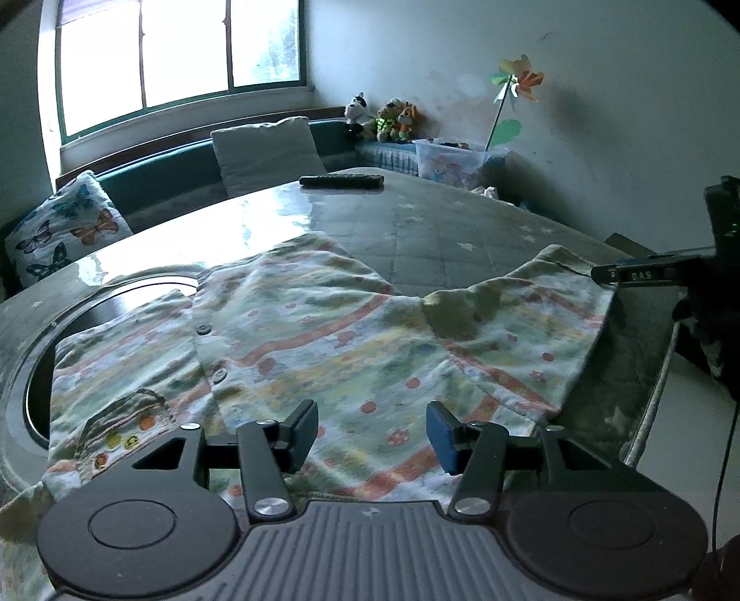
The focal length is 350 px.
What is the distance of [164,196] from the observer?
1502 mm

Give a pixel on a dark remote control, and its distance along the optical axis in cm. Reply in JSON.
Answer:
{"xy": [342, 180], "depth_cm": 62.2}

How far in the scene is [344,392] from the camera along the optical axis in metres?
0.211

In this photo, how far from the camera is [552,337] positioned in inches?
9.87

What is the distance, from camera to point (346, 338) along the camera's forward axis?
0.832 ft

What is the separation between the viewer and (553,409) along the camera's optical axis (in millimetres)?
187

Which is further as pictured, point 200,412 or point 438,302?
point 438,302

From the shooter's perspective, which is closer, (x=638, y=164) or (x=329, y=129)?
(x=638, y=164)

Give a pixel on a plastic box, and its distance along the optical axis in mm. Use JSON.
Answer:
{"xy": [448, 162], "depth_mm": 1486}

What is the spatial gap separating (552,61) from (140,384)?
1781mm

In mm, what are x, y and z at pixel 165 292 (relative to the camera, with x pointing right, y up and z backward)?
(-230, 37, -332)

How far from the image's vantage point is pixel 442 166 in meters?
1.526

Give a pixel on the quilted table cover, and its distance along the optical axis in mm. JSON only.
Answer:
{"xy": [440, 230], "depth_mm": 434}

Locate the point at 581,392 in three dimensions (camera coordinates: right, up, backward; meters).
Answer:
(0.147, -0.048, -0.209)

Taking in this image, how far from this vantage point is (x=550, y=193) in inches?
55.38

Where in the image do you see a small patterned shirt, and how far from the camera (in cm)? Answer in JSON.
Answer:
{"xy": [296, 351], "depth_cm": 24.3}

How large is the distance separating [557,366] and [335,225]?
34.1 centimetres

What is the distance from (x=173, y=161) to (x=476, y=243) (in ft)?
5.768

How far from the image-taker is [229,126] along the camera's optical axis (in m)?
1.970

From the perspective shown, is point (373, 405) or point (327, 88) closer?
point (373, 405)

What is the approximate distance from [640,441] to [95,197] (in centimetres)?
189.4
